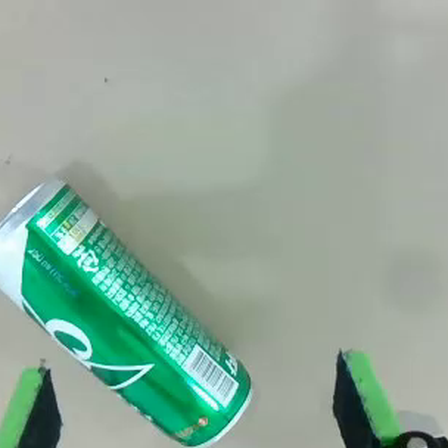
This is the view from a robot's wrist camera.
* **the green can seen at (52, 255) depth from viewpoint:** 0.197 metres
* **the green can seen at (52, 255) width (real):** 0.048 metres
